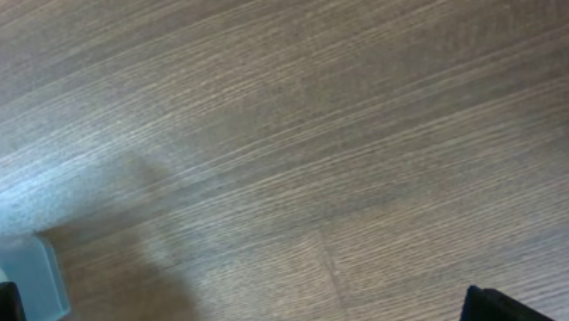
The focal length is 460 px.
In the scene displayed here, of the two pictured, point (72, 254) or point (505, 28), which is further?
point (72, 254)

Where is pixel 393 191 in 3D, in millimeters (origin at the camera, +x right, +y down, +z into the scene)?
(71, 20, 306)

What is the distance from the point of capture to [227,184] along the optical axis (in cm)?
32.5

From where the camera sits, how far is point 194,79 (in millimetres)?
330

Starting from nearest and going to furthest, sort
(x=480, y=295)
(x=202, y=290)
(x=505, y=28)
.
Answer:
(x=480, y=295) → (x=505, y=28) → (x=202, y=290)

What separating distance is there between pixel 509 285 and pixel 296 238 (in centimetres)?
13.5

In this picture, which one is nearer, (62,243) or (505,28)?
(505,28)

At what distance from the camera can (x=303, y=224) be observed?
315 mm

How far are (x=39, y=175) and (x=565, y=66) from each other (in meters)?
0.381

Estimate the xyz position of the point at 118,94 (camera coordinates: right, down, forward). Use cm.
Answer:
(-12.8, -5.1, 34.1)

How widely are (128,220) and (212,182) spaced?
73 millimetres

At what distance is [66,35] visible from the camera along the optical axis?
349 mm

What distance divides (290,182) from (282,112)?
0.161 ft

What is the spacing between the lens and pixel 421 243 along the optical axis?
0.302 m

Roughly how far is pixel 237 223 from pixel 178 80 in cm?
11.4

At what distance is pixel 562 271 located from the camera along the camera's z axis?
0.288m

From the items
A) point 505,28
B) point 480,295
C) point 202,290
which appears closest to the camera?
point 480,295

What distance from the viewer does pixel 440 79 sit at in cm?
30.1

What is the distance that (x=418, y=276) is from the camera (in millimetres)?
302

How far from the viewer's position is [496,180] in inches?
11.62

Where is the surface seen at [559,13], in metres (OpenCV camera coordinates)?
(0.171, -0.092, 0.290)

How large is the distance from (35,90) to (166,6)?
0.422ft
